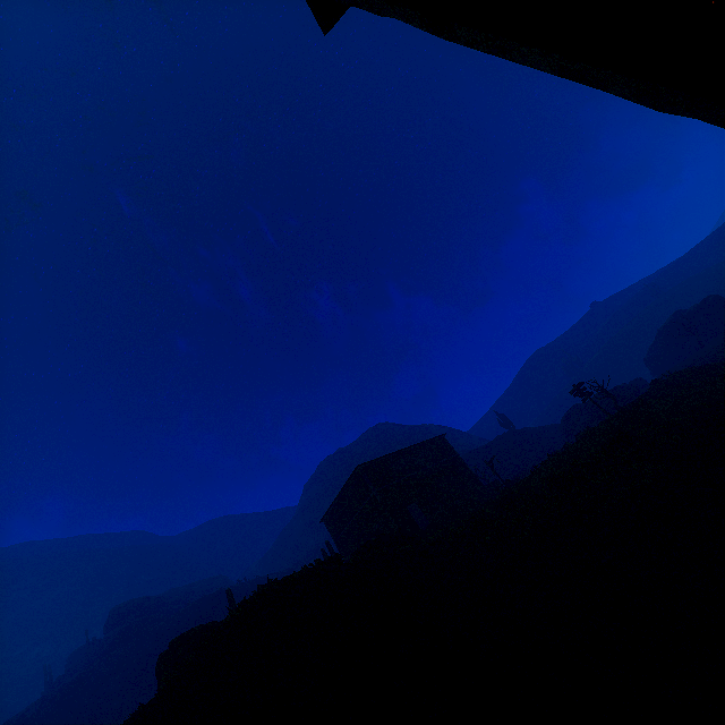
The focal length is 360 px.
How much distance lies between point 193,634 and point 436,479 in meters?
18.7

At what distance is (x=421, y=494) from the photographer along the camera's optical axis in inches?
1060

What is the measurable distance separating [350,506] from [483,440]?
52153 mm

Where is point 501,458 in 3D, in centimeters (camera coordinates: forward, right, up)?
(4584, 1755, -1211)

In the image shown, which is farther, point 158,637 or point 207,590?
point 207,590

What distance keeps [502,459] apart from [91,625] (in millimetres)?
76653

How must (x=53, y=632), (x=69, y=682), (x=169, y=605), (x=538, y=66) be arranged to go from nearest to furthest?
(x=538, y=66)
(x=69, y=682)
(x=169, y=605)
(x=53, y=632)

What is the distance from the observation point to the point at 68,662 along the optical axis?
1948 inches

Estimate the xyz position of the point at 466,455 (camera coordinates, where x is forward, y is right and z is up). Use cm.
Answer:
(4922, 1407, -1269)

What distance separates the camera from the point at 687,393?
19.5 m

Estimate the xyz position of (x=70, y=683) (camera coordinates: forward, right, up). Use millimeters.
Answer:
(40125, -32288, -35548)

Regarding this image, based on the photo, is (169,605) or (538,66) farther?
(169,605)

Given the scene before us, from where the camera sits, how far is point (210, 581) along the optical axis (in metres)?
60.1

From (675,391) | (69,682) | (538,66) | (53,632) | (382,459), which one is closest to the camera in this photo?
(538,66)

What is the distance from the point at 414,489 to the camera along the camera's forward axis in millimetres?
24391

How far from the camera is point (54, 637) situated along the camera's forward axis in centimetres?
6281

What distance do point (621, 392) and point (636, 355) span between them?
32605mm

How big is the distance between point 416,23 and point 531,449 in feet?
163

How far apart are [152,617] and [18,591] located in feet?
190

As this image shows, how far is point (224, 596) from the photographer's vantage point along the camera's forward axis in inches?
1795

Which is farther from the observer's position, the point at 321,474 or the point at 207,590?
the point at 321,474

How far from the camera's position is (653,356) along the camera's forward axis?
160 ft

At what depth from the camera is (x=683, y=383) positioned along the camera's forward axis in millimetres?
22266
